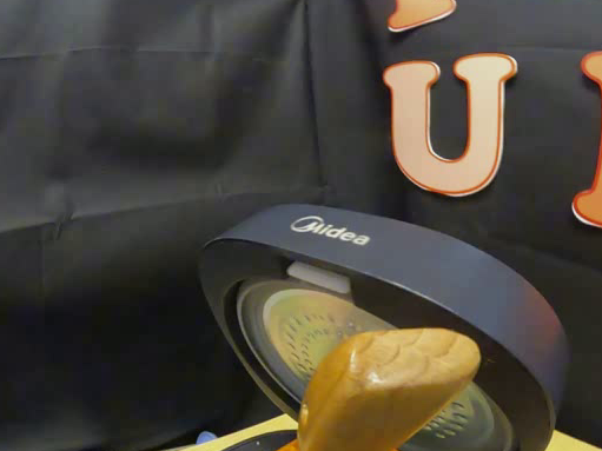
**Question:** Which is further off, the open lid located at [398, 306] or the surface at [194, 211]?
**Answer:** The surface at [194, 211].

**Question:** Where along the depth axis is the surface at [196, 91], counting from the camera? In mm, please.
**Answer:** 799 mm.

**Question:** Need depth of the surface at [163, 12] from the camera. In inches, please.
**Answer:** 28 in.

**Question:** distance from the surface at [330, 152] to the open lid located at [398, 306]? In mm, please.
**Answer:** 701 mm.

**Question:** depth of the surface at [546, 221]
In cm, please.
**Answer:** 47 cm.

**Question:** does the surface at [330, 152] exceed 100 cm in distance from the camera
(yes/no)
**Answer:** No.

